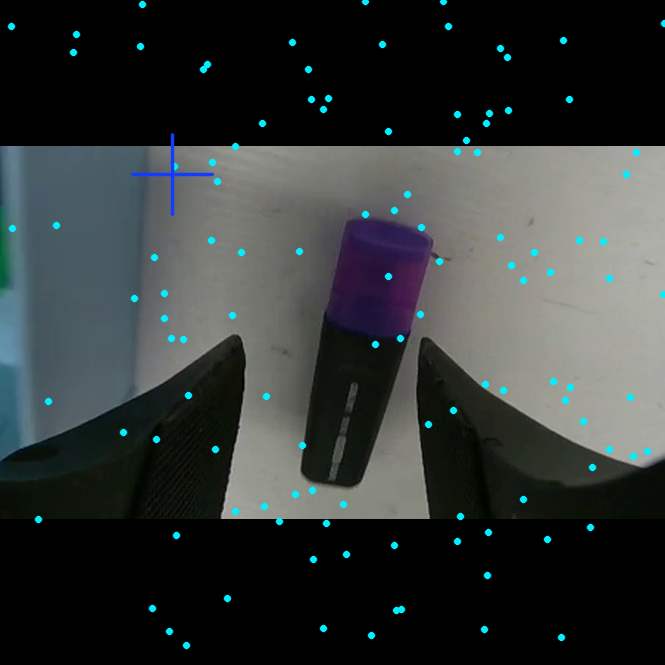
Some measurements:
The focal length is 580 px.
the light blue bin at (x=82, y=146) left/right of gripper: Left
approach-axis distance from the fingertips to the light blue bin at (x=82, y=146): 1.6 centimeters
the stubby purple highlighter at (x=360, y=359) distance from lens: 18.2 centimeters
